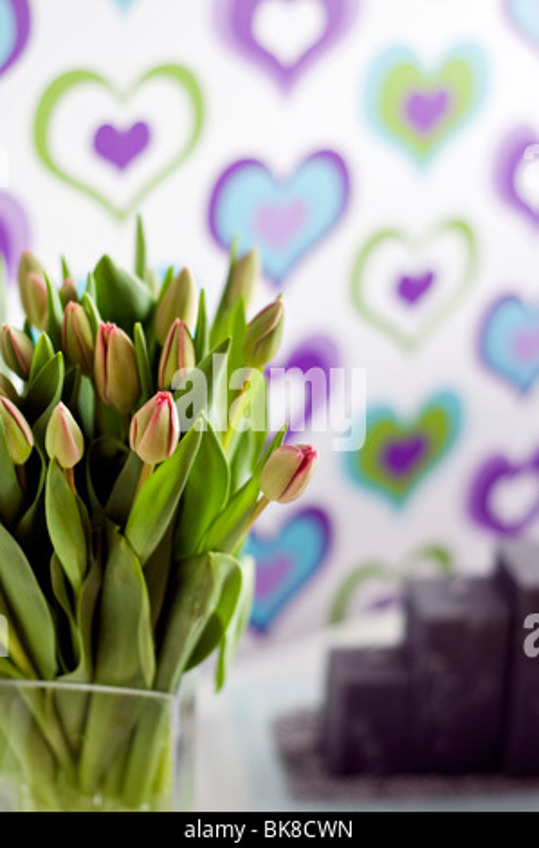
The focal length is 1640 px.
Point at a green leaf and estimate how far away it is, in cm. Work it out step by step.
Pixel: (118, 661)
Opposite edges: (92, 791), (127, 542)
Apparent size = sqrt((127 - 92)^2 + (791 - 542)^2) = 251 px
Physical size ≈ 13.7 cm
Distance from the camera = focal length * physical size / apparent size = 1640 * 13.7 / 251 = 89.5 cm
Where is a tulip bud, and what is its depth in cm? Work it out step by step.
Pixel: (116, 368)
Opposite edges: (109, 323), (125, 414)
Apparent size = sqrt((125 - 109)^2 + (414 - 323)^2) = 92 px
Physical size ≈ 4.8 cm
Distance from the camera = focal length * physical size / apparent size = 1640 * 4.8 / 92 = 85.6 cm
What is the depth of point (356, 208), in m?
1.253
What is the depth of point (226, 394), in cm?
90.5
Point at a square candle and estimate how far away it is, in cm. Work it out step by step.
Pixel: (456, 673)
Opposite edges: (456, 580), (456, 773)
Apparent size = 773 - 580 = 193 px
Physical size ≈ 13.7 cm
Distance from the camera = focal length * physical size / apparent size = 1640 * 13.7 / 193 = 116.4 cm
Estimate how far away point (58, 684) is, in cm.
88.6
